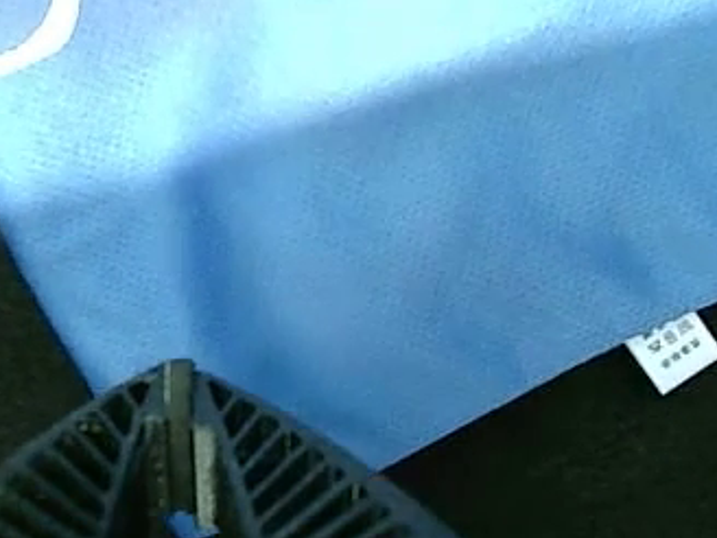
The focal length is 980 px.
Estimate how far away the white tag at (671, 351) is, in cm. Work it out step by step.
Real size ≈ 1.5 cm
Opposite edges: (643, 370), (707, 328)
Apparent size = √((707 − 643)² + (370 − 328)²) = 77 px
Depth = focal length × real size ÷ apparent size = 980 × 1.5 ÷ 77 = 19.1 cm
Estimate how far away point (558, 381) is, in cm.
20.2
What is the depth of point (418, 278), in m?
0.176
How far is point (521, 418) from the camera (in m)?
0.204
